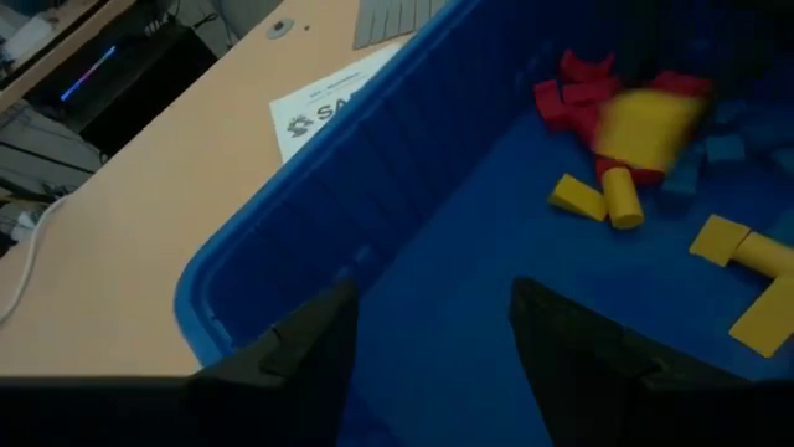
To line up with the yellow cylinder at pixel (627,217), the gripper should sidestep right.
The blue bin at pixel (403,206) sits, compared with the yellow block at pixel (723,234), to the left in the photo.
